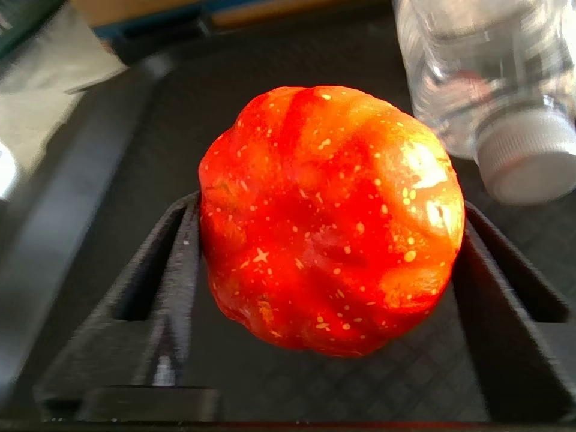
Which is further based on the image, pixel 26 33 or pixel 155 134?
pixel 26 33

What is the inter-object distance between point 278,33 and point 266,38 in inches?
0.44

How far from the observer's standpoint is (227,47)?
331mm

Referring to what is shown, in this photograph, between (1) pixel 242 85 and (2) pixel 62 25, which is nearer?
(1) pixel 242 85

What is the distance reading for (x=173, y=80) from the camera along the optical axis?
1.070 feet

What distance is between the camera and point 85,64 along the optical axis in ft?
1.35

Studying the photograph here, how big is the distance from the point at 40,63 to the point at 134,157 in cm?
27.0

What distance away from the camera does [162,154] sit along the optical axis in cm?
27.8

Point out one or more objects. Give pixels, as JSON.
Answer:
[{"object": "clear bottle", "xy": [504, 90]}]

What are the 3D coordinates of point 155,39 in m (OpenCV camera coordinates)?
(-0.127, -0.170, 0.371)

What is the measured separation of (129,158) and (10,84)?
0.870 ft

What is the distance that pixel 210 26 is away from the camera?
35.7 cm

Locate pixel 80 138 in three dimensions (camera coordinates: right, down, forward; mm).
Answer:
(-150, -56, 278)

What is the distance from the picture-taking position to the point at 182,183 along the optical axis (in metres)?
0.26

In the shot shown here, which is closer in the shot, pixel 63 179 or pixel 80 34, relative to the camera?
pixel 63 179

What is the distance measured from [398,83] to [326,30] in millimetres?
93

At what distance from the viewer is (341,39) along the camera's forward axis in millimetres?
296

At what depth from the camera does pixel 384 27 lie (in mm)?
287
